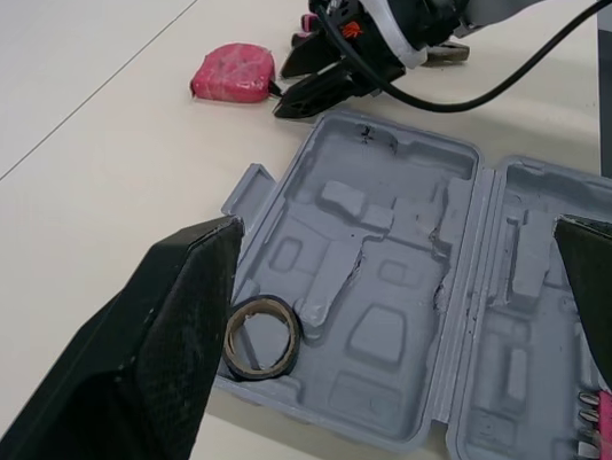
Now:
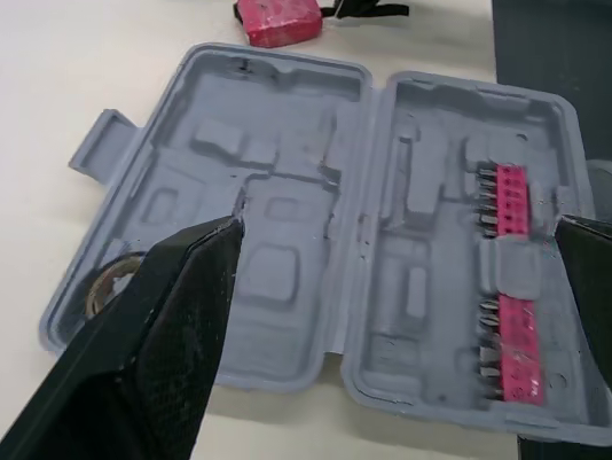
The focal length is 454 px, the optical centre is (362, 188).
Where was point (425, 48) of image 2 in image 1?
[532, 131]
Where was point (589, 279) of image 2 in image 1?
on the gripper
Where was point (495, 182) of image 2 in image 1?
hidden
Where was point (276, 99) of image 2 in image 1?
[392, 166]
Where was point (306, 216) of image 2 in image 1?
[415, 282]
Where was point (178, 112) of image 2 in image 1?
[306, 169]
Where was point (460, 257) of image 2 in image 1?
[559, 344]
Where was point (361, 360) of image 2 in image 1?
[465, 433]
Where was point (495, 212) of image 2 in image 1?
hidden
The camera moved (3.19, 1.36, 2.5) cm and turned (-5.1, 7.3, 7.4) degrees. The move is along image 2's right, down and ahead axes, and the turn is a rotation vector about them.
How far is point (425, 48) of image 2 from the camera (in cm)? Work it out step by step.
Same point in image 1: (532, 131)
Lens distortion: small
Corrected for the turn = (532, 131) rotated by (5.1, -7.3, -7.4) degrees = (460, 75)
Shift in x = 460 − 425 = 35 px
Pixels from centre = 460 − 362 = 98 px
Depth = (focal length × move right − pixels from centre × move ahead) ÷ shift = (454 × 3.19 − 98 × 2.5) ÷ 35 = (1448.26 − 245) ÷ 35 = 1203.26 ÷ 35 = 34.4 cm
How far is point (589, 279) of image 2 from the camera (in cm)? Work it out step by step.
Same point in image 1: it moves with the camera, so can't triangulate
Estimated depth ≈ 8.8 cm
